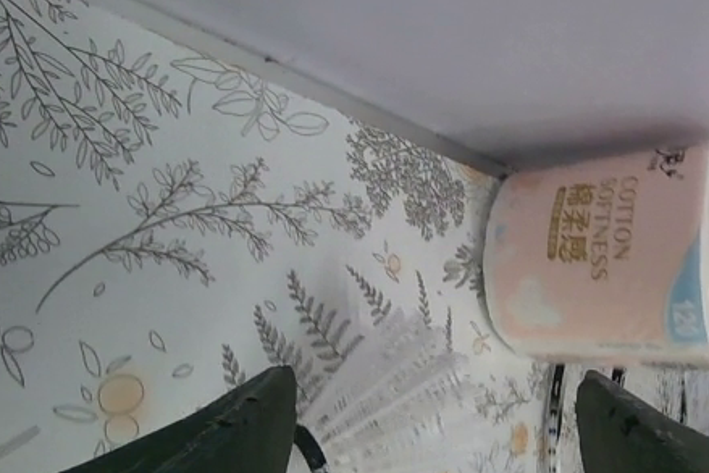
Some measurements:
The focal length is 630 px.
Identify whether the shuttlecock at column 357, row 425 is left or right of the gripper in the image.
left
I need the approach-axis distance from the fingertips to the shuttlecock at column 357, row 425. (Unit: meters) Round it.
about 0.04 m
